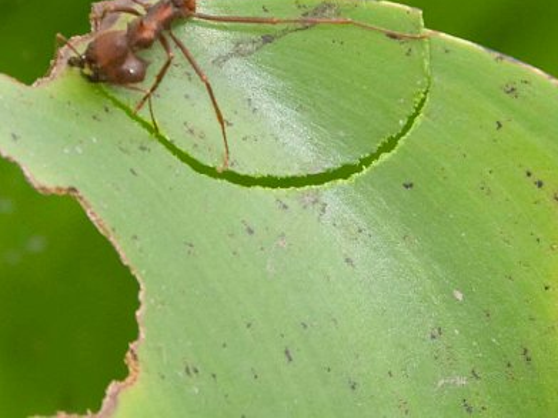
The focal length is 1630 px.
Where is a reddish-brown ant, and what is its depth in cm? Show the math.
Pixel: (159, 24)
Edge pixels: (62, 39), (421, 36)
Size in pixels = sqrt((421 - 62)^2 + (39 - 36)^2) = 359 px
Actual size: about 2.2 cm
Depth = focal length * actual size / size in pixels = 1630 * 2.2 / 359 = 10.0 cm
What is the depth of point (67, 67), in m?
0.099
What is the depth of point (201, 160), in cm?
9.4
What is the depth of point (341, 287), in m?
0.091
